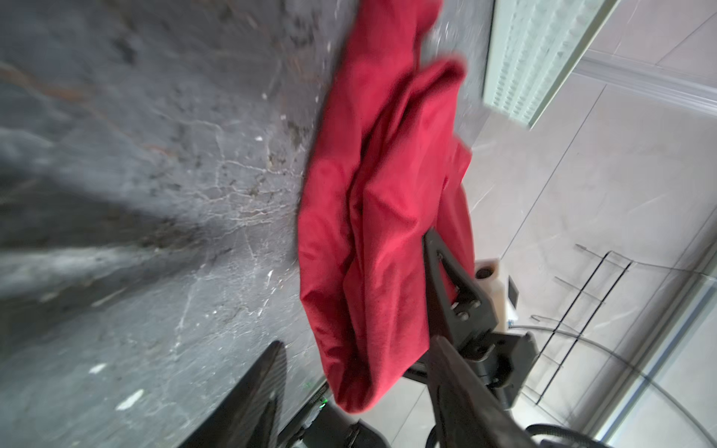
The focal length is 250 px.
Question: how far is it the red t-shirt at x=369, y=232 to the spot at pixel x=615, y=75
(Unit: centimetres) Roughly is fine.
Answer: around 71 cm

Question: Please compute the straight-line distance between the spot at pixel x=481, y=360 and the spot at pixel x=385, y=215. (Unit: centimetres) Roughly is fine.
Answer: around 10 cm

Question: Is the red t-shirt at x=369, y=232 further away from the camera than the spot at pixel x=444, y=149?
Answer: no

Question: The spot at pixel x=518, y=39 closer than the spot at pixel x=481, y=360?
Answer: no

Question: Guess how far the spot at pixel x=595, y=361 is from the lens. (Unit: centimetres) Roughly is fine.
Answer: around 52 cm

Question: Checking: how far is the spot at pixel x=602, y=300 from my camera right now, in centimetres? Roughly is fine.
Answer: around 52 cm

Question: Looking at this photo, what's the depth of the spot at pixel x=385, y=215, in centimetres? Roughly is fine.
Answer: around 12 cm

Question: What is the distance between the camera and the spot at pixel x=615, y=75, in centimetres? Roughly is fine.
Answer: around 51 cm

